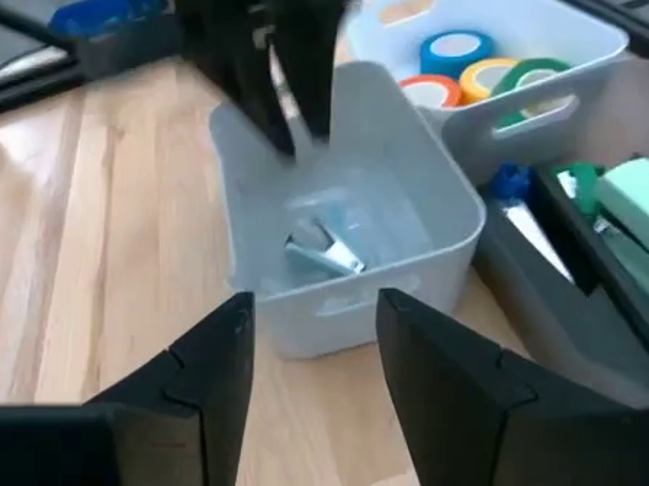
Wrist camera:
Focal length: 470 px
What's the distance from the claw tips to the tape rolls near (485, 70)?
a. 10.4 centimeters
b. 36.6 centimeters
c. 19.5 centimeters
d. 5.5 centimeters
b
In the photo, does the white bin near (558, 22) appear to the left of the hand?
a. No
b. Yes
a
if the hand moves 40 centimeters straight ahead, does it still fall short of the white bin near (558, 22)
a. No
b. Yes
a
Where does the white bin near (558, 22) lie vertically with respect to the gripper's line of approach, according to the wrist camera?
a. 7.8 centimeters down
b. 7.8 centimeters up
b
